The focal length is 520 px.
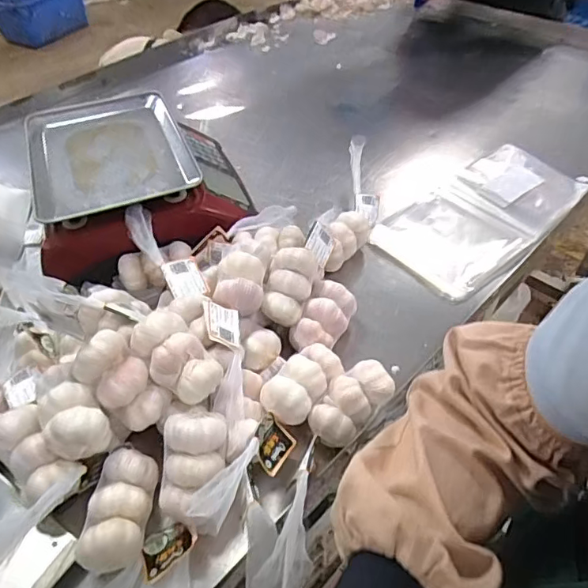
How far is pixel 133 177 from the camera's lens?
774mm

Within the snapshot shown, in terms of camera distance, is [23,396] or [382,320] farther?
[382,320]

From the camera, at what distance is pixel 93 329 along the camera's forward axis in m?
0.628

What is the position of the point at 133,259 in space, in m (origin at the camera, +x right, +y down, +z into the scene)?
(-0.231, -0.049, 0.743)

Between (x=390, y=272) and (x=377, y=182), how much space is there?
0.253 m

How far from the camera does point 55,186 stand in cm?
76.3

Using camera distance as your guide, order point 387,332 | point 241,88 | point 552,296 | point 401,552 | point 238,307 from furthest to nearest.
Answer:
point 552,296, point 241,88, point 387,332, point 238,307, point 401,552

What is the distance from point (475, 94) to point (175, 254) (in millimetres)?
874

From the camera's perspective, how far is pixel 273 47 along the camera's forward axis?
136.4 cm

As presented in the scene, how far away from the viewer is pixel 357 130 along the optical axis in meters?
1.138

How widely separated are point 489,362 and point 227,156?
77.0 cm

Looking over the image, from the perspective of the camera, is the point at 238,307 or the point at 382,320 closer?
the point at 238,307

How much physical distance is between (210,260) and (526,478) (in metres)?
0.528

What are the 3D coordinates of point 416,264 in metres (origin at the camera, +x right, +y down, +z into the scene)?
(0.186, -0.045, 0.790)

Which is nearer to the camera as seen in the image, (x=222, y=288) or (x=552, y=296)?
(x=222, y=288)

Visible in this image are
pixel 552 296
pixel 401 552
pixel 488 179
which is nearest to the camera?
pixel 401 552

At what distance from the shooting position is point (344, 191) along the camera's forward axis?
92.9 cm

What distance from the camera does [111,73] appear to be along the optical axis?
4.054 ft

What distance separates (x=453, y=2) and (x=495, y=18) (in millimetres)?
126

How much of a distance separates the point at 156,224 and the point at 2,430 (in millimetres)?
332

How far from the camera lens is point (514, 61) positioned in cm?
129.0

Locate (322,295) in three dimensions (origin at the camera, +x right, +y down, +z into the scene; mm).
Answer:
(38, 2, 700)

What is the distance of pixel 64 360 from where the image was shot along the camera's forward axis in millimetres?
608
